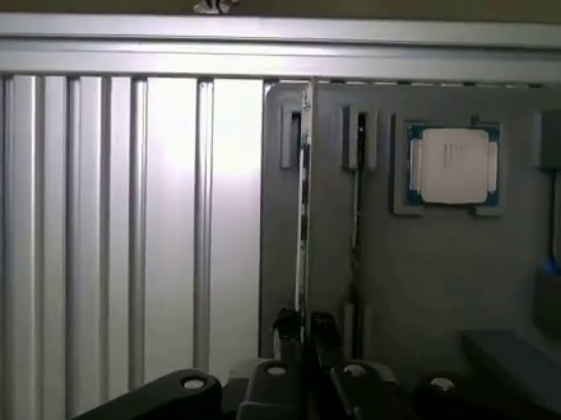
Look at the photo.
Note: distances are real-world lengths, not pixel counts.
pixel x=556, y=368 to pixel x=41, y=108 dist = 12.1 in
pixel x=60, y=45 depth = 11.3 in
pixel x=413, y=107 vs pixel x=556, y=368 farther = pixel x=413, y=107
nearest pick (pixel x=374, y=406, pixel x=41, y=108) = pixel x=374, y=406
